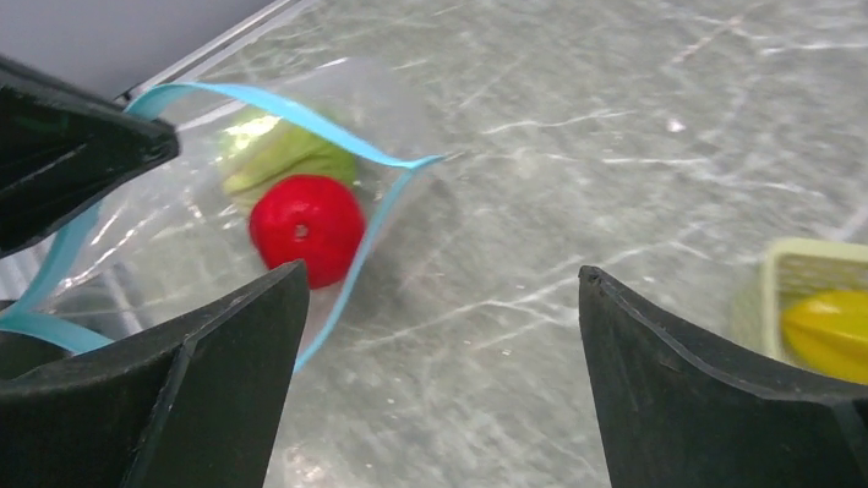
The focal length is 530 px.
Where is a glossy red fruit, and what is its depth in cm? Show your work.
Location: (307, 223)
Edge pixels: (257, 202), (355, 249)
Apparent size = sqrt((355 - 257)**2 + (249 - 202)**2) = 109 px
True size ~ 6.5 cm
Depth = focal length * true size / apparent size = 530 * 6.5 / 109 = 31.6 cm
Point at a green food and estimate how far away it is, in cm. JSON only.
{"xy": [293, 153], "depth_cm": 34.3}
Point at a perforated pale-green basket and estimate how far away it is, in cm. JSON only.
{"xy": [808, 267], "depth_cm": 32.3}
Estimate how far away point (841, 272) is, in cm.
32.3
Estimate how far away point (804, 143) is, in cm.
42.9
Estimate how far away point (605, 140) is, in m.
0.44
